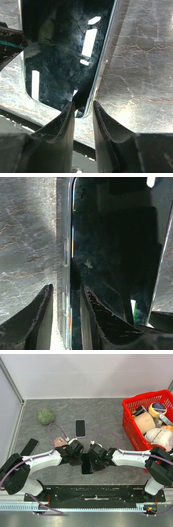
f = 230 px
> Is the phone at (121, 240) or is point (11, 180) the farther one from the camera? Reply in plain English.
The phone at (121, 240) is deeper.
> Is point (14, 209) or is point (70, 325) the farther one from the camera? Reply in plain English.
Point (70, 325) is deeper.
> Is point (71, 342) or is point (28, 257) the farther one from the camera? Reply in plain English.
Point (71, 342) is deeper.
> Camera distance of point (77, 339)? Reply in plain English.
Depth: 0.179 m.
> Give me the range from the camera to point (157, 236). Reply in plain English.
Roughly 0.162 m from the viewpoint.
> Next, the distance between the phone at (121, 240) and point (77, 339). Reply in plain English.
About 0.086 m, straight-line.
